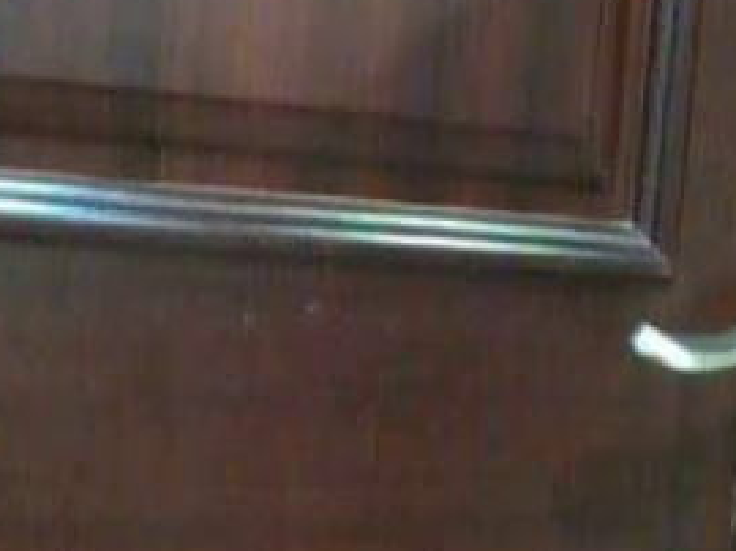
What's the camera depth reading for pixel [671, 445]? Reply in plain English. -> It's about 42.9 cm away.
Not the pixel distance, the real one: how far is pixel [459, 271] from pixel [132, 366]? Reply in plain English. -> I get 15.1 cm.
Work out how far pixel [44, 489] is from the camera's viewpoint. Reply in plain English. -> 40.3 cm from the camera.
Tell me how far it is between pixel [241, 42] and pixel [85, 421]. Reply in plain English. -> Close to 14.3 cm.
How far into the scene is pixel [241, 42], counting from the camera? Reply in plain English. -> It's about 39.5 cm away.
